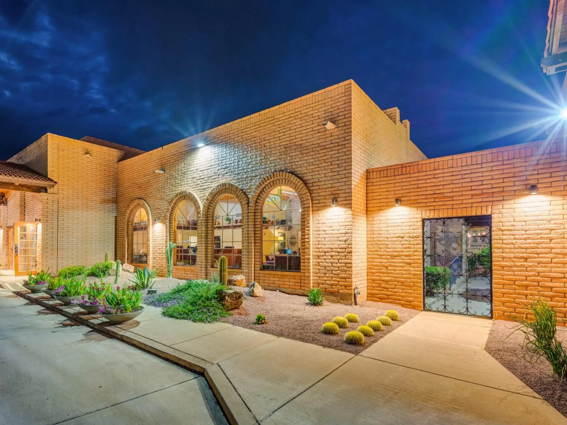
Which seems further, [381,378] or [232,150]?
[232,150]

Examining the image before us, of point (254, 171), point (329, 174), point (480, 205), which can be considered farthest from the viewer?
point (254, 171)

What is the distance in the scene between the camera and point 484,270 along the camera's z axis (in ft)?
37.5

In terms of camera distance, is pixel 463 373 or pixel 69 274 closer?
pixel 463 373

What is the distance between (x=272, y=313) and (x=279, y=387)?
353cm

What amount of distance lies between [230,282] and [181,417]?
6.75 m

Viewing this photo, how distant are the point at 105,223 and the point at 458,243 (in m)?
18.5

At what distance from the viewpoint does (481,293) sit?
10.9 meters

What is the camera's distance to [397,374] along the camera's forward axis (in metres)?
4.03

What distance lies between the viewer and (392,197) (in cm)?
853

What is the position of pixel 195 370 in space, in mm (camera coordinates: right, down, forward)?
(-1278, 2272, 4308)

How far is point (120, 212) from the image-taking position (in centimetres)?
1624

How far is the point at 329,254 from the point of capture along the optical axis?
859 centimetres

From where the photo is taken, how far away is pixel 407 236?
26.8ft

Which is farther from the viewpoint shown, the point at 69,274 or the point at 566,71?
the point at 69,274

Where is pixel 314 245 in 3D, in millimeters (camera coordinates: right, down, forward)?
(905, 979, 8920)

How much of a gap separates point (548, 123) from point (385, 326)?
479 inches

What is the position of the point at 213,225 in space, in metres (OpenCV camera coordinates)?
(-2.81, 0.54, 12.08)

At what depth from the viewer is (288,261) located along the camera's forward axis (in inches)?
380

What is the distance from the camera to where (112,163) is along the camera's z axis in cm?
1660

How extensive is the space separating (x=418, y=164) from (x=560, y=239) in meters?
3.34

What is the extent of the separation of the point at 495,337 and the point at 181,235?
11531mm

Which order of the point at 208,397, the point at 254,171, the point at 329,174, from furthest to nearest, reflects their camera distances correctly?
the point at 254,171 → the point at 329,174 → the point at 208,397
